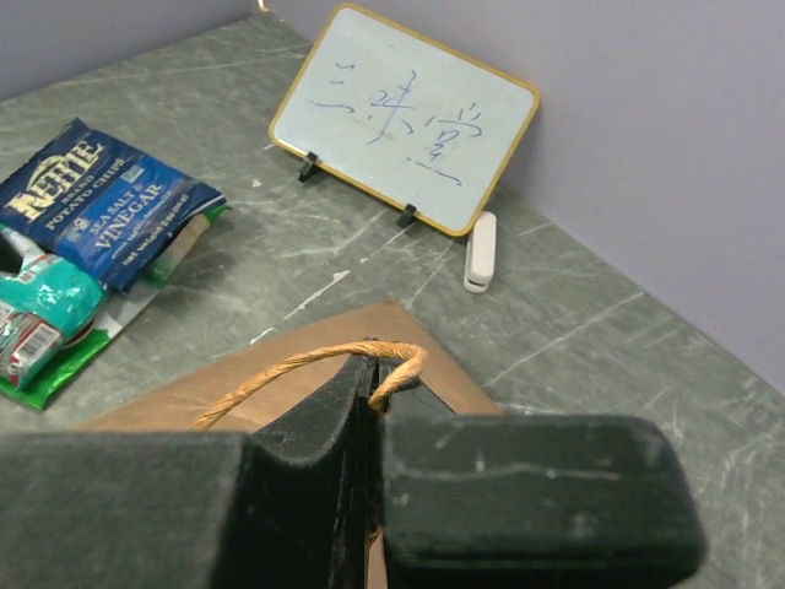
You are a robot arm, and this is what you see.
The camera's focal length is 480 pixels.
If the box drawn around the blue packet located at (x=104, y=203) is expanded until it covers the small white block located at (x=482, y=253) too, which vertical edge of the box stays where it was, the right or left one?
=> Left
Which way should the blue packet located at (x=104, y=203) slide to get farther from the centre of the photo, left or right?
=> Left
